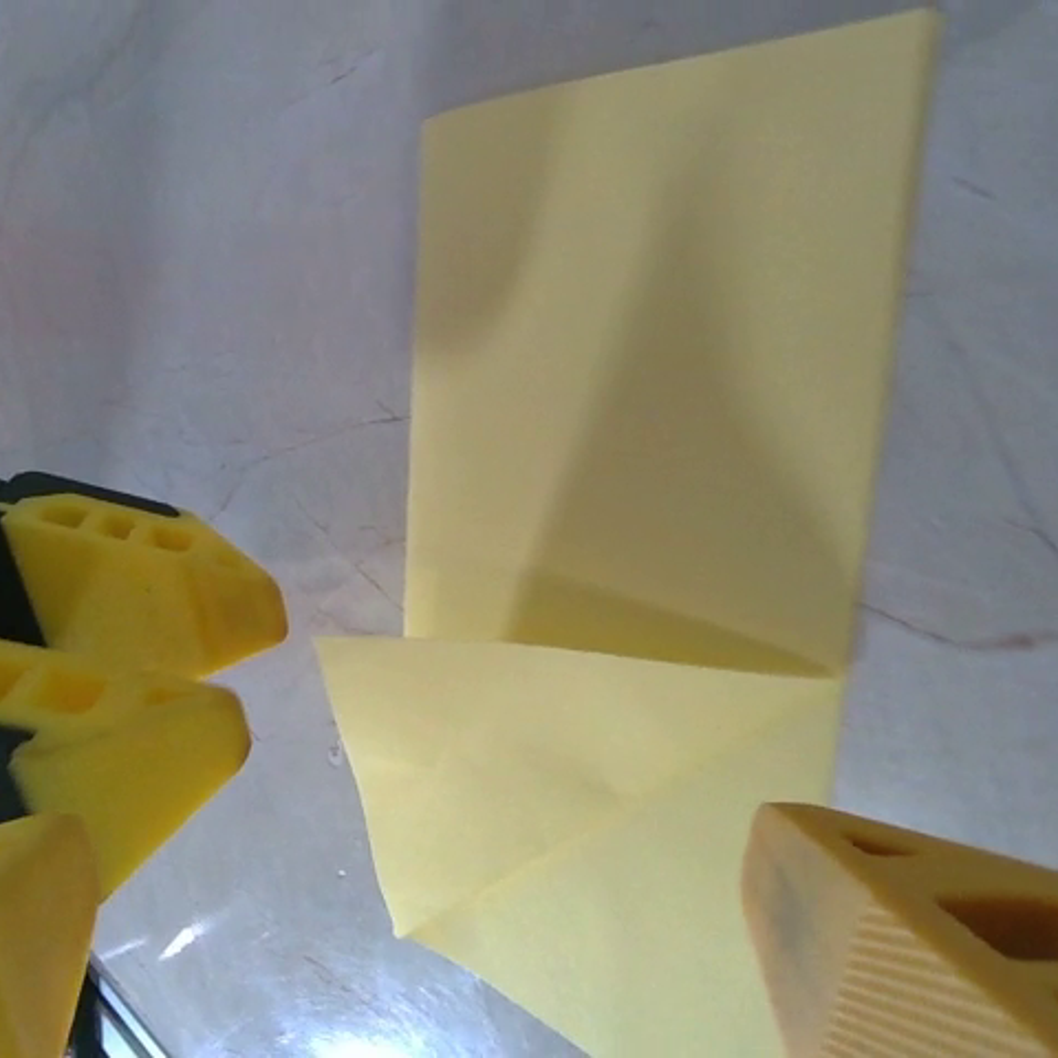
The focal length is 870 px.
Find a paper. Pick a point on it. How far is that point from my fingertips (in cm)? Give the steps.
Where the fingertips would meet: at (416, 858), depth ≈ 9.3 cm
Paper: at (664, 247), depth ≈ 14.7 cm
Ahead = object depth - fingertip depth = 14.7 - 9.3 = 5.4 cm
Right of the fingertips ≈ 4.3 cm
Down from the fingertips ≈ -8.4 cm
Total distance = √(ahead² + right² + down²) = √(5.4² + 4.3² + (-8.4)²) = 10.9 cm
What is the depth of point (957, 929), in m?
0.07
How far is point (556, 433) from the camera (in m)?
0.17
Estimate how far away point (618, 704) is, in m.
0.17
